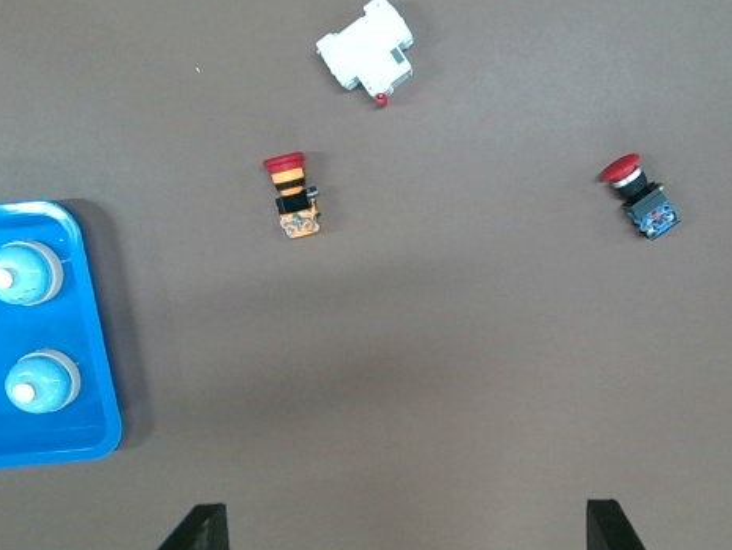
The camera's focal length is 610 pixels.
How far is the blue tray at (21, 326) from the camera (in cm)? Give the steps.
Real size: about 26.7 cm
Opposite edges: (12, 203), (32, 464)
Size in the image = sqrt((32 - 12)^2 + (464 - 203)^2) = 262 px
Distance = focal length * real size / size in the image = 610 * 26.7 / 262 = 62.2 cm
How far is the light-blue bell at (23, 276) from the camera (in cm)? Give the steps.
Real size: about 6.1 cm
Opposite edges: (23, 241), (23, 304)
Size in the image = 304 - 241 = 63 px
Distance = focal length * real size / size in the image = 610 * 6.1 / 63 = 59.1 cm
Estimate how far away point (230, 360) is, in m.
0.62
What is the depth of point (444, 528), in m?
0.66
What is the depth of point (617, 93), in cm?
57.1
